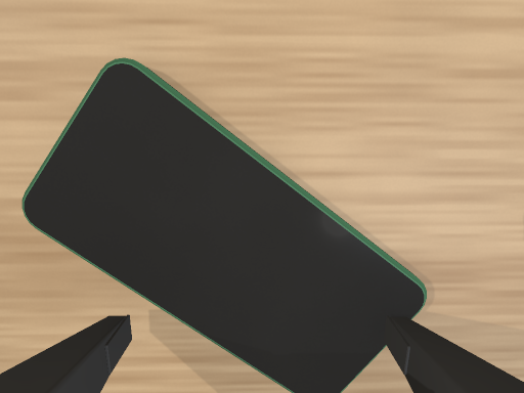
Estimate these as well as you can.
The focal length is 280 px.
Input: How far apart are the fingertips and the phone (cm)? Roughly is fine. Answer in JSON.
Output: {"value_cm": 4}
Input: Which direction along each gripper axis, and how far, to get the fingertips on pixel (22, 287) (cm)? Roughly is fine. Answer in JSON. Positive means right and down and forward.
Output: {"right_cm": -9, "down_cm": -1, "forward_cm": 1}
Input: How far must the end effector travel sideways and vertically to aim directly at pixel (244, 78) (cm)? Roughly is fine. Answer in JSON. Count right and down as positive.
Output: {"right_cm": 0, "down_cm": -9}
